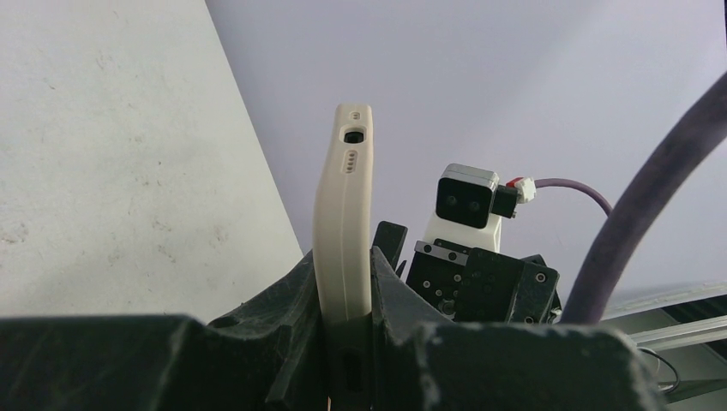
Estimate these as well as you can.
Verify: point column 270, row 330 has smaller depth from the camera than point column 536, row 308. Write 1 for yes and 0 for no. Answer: 1
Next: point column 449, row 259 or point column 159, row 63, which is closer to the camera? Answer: point column 449, row 259
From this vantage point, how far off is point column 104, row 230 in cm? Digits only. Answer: 36
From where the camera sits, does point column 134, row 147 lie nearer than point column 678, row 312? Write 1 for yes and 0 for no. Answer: 1
